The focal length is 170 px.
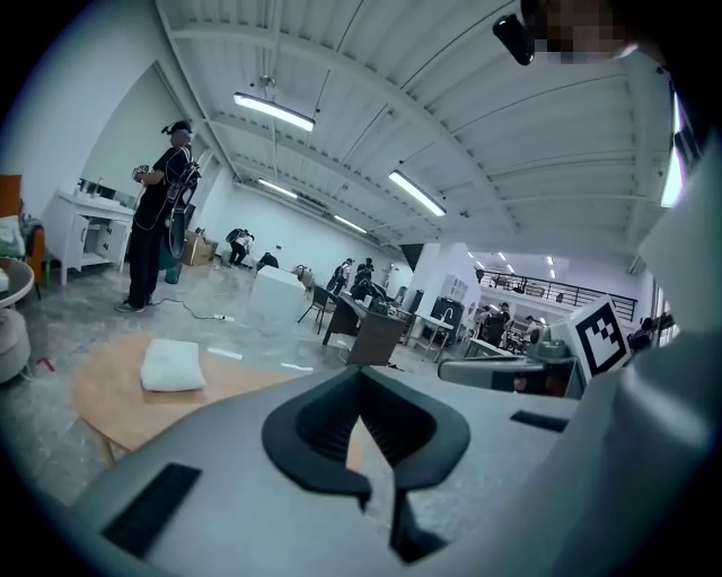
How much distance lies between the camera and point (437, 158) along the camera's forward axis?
1871mm

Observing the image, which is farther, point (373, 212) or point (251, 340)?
point (373, 212)

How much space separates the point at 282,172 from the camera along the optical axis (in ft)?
12.383

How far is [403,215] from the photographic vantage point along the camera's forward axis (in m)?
3.996

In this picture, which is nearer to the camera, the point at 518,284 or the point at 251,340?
the point at 251,340

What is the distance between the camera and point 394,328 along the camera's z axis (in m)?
1.635

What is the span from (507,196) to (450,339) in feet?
9.933

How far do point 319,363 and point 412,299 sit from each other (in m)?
3.416

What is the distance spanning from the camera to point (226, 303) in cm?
204.8

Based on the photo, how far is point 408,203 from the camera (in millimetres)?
3418

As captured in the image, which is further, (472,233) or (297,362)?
(472,233)

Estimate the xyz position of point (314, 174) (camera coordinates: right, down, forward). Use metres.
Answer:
(-1.065, -2.652, 3.472)

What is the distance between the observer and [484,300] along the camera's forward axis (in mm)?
4825

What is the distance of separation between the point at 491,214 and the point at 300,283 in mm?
3579

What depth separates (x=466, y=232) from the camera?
132.59 inches

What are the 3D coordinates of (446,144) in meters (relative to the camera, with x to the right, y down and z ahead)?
(0.925, -1.542, 1.398)

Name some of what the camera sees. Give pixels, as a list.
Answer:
- tabletop [100,394]

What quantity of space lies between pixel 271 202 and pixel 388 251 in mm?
3776
